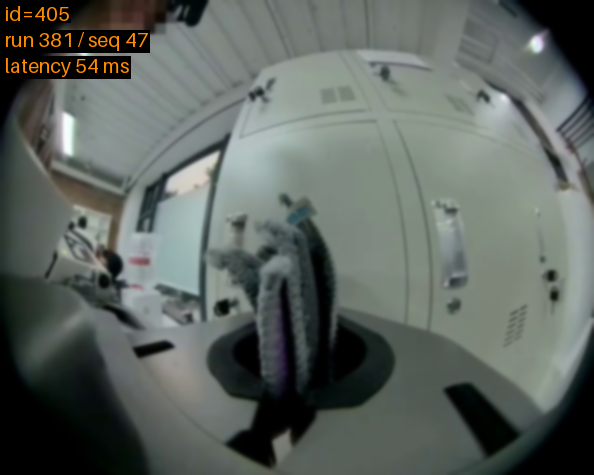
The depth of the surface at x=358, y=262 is 148 mm.
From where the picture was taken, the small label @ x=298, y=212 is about 81 mm away.
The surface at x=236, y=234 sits 200 mm from the camera.
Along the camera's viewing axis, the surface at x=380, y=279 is 138 mm out.
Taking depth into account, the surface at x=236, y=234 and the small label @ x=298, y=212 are 154 mm apart.
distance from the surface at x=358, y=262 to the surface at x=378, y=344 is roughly 104 mm
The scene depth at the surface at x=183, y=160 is 1635 mm.
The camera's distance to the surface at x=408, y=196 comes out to 143 mm.
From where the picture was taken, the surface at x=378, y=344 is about 50 mm away.
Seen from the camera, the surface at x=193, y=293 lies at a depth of 1229 mm.
